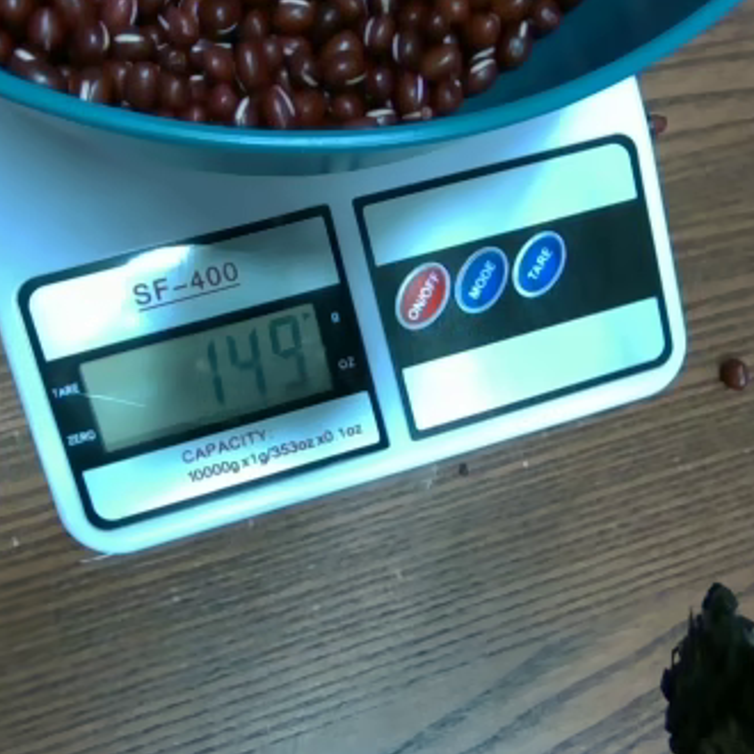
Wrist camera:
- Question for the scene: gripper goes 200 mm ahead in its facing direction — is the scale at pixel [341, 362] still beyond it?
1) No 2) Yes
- 1)
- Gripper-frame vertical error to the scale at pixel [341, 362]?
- up 3 mm
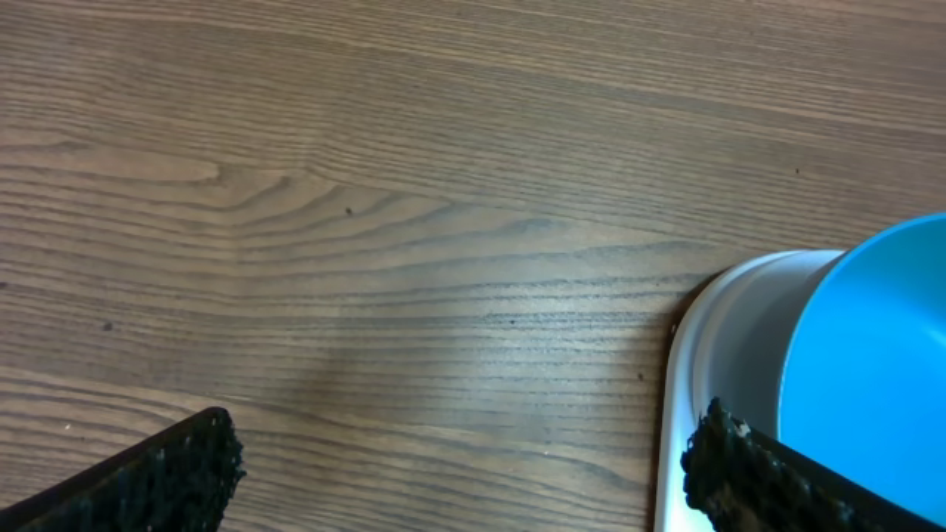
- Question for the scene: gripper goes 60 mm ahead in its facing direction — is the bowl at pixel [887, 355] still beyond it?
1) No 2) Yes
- 2)
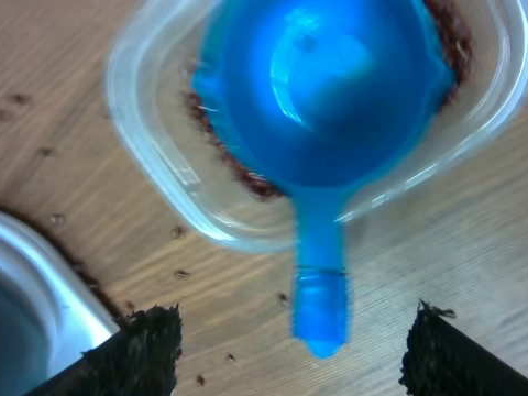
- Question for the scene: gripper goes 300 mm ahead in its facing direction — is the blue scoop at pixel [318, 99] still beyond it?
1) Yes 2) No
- 2)
